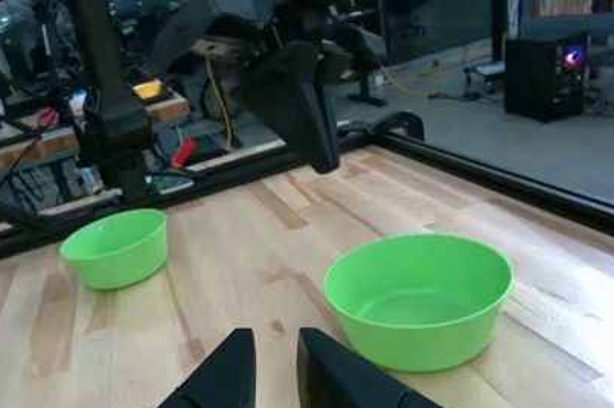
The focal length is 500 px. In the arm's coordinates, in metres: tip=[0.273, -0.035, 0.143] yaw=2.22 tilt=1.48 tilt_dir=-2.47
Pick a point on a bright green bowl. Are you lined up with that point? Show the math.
Bright green bowl: at (108, 259)
Where the gripper would land if lowered vertically: below the image
Gap right in the image ~ -0.172 m
Gap up in the image ~ 0.358 m
Image right, in the arm's axes = (cos(yaw), sin(yaw)) = (cos(2.22), sin(2.22)) = (-0.605, 0.797)
Image up, in the arm's axes = (-sin(yaw), cos(yaw)) = (-0.797, -0.605)
Move = gap right * image right + gap up * image up = -0.172 * (-0.605, 0.797) + 0.358 * (-0.797, -0.605) = (-0.181, -0.354) m
New position = tip + move = (0.273, -0.035) + (-0.181, -0.354) = (0.092, -0.389) m
Distance to move = sqrt((-0.181)**2 + (-0.354)**2) = 0.398 m
Lined up (within 0.02 m)? 0.398 >= 0.02, so no
